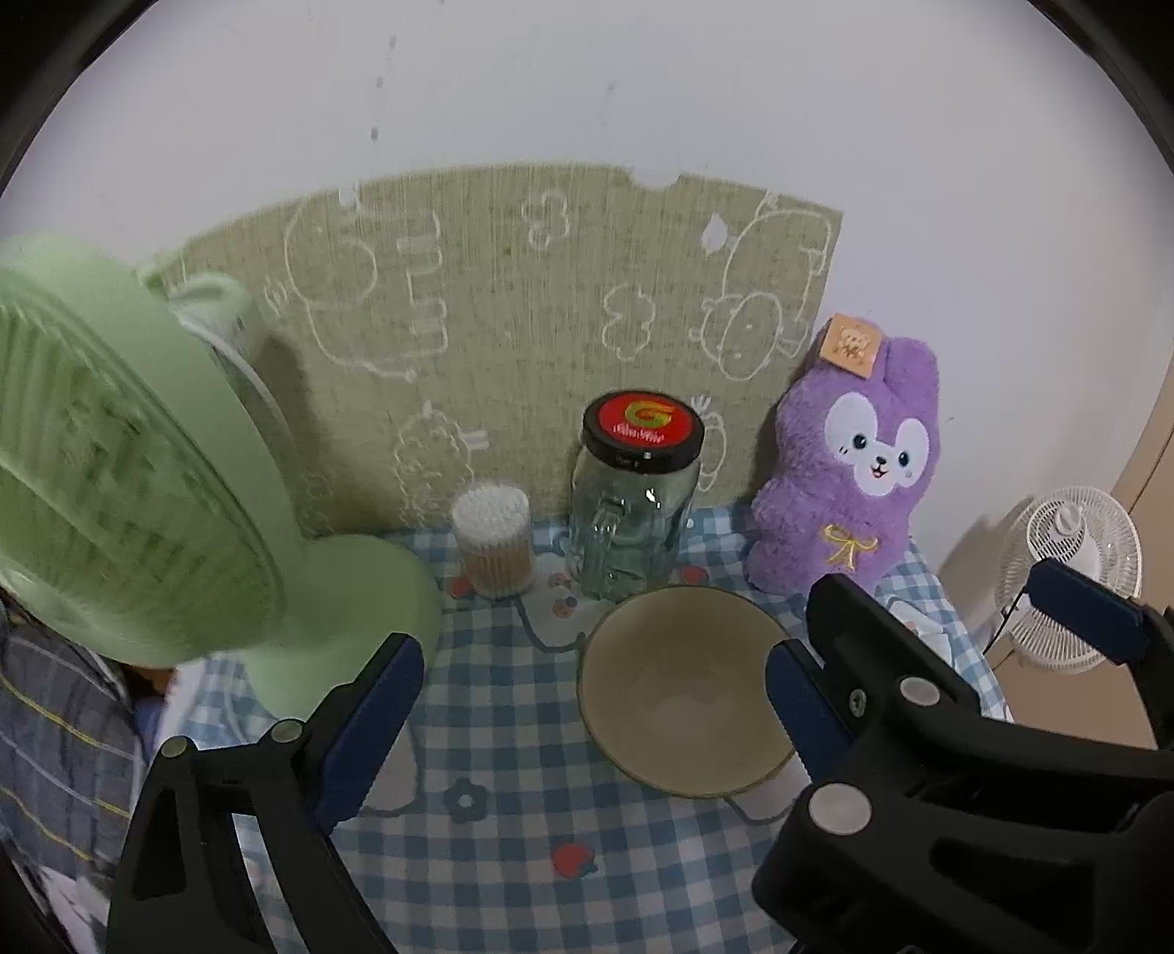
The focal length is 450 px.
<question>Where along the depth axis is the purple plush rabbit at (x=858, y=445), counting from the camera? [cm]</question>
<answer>26.6 centimetres</answer>
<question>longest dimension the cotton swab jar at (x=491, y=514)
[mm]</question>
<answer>84 millimetres</answer>
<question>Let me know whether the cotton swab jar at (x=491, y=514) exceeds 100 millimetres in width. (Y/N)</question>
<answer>N</answer>
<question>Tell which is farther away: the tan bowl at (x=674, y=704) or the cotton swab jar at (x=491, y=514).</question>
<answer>The cotton swab jar</answer>
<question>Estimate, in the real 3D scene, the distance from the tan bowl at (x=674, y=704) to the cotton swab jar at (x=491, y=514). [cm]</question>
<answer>16.6 centimetres</answer>
